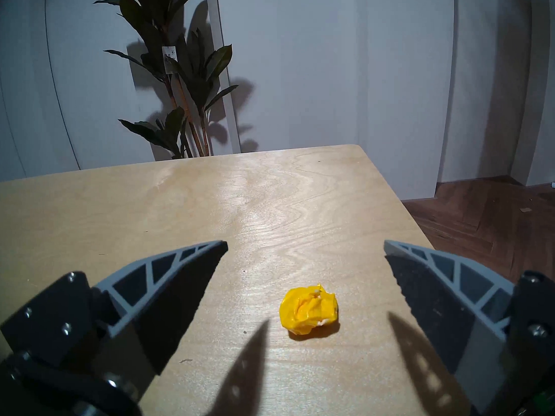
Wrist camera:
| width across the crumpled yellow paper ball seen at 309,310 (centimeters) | 2.5 |
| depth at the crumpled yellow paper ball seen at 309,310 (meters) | 0.138 |
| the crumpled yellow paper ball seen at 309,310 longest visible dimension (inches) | 1.4 |
